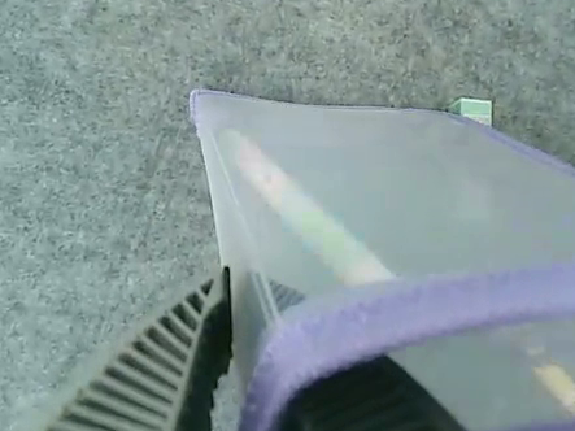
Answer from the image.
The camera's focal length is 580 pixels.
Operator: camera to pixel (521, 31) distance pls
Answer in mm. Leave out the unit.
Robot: 307
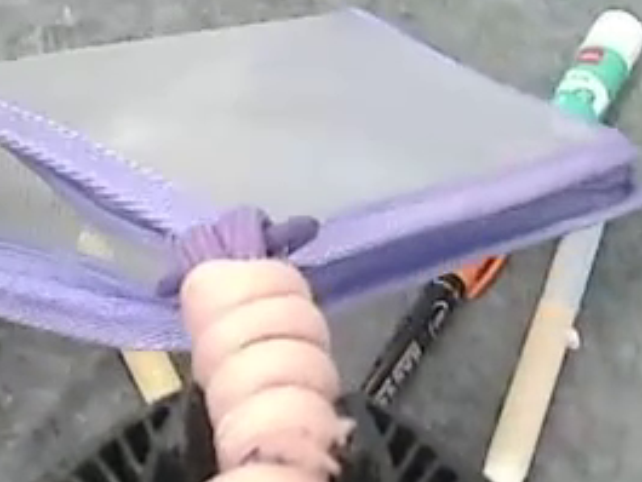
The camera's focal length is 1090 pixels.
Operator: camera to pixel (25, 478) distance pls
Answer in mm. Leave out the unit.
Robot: 296
